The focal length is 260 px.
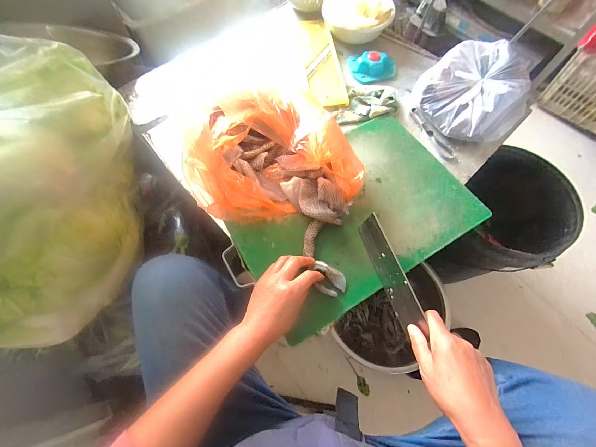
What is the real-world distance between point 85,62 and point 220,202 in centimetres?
35.7

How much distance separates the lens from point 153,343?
38.9cm

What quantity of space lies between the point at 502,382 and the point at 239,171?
59.2 cm

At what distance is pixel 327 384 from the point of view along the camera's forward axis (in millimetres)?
760

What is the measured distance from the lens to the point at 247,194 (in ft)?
1.658

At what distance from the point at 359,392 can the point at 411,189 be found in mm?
601

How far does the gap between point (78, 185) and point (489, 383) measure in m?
0.640

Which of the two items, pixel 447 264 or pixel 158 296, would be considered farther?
pixel 447 264

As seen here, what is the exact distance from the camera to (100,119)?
1.528 ft

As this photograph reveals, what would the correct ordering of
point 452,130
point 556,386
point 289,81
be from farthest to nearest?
1. point 289,81
2. point 452,130
3. point 556,386

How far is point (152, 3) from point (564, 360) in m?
1.780

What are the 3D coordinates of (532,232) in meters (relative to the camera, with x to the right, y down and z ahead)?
(0.630, 0.024, 0.706)

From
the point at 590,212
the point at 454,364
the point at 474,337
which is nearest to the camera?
the point at 454,364

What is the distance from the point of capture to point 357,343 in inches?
31.43

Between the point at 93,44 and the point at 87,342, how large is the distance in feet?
2.721

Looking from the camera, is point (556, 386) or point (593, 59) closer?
point (556, 386)

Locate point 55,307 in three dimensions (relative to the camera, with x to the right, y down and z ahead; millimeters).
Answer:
(-392, 136, 426)

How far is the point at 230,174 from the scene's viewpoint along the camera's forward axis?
1.632 feet

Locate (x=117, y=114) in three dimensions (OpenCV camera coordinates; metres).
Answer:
(-0.343, -0.208, 0.499)

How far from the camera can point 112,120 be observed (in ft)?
1.554

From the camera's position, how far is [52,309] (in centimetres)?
42.5

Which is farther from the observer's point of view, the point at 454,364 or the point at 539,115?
the point at 539,115

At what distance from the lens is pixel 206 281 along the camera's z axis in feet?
1.444
